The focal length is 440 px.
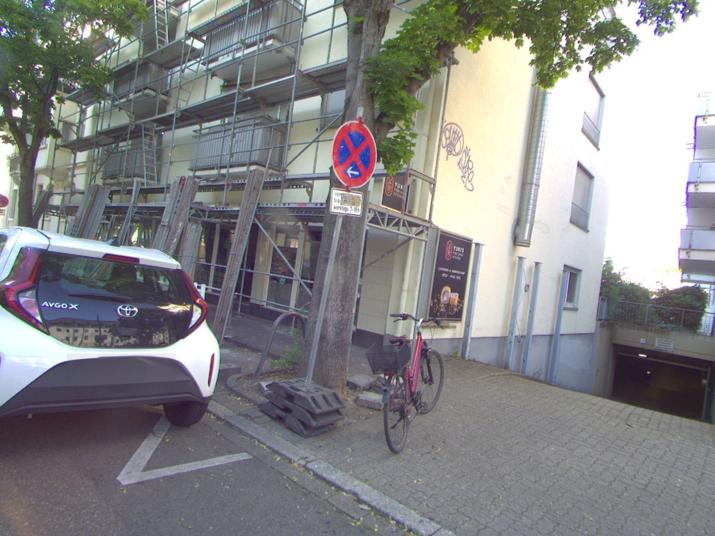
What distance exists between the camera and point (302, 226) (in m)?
10.2

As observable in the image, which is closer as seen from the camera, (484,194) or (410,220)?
(410,220)

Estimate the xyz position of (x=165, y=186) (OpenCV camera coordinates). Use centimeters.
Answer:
(-632, -259, 1511)

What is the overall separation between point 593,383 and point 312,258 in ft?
38.7

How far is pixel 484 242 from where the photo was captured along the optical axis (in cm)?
936

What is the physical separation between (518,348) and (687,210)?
16619 mm

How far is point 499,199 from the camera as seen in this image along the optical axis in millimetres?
9644

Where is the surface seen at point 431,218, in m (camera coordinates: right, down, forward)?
(1.21, -0.77, 7.09)

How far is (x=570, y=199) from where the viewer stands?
13.0 meters

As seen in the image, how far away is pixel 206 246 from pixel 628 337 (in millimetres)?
18116

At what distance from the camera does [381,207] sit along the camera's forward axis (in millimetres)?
6488

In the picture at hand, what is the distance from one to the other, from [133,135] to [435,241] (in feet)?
42.8

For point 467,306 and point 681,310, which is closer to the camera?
point 467,306

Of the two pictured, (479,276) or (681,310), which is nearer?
(479,276)

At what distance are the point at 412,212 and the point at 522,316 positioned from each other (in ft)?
17.0

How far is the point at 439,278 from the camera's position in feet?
25.4

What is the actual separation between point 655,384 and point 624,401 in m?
8.87

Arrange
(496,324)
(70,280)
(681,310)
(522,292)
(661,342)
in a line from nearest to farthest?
(70,280) < (496,324) < (522,292) < (661,342) < (681,310)

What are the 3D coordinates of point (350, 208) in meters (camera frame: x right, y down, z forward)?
(-0.06, -0.55, 4.25)

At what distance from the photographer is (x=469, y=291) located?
9.10 meters

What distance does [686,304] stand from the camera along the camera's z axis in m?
19.4

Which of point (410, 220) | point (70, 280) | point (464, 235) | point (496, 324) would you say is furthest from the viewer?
point (496, 324)

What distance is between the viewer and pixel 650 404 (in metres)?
21.4
